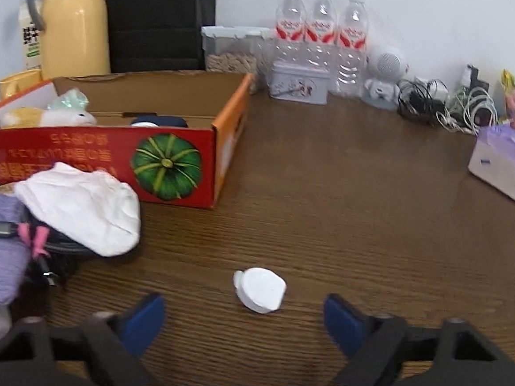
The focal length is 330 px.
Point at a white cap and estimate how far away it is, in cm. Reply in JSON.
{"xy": [261, 290], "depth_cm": 18.9}
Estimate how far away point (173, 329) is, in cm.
17.5
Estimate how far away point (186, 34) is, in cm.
54.3
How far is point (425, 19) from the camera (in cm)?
51.8
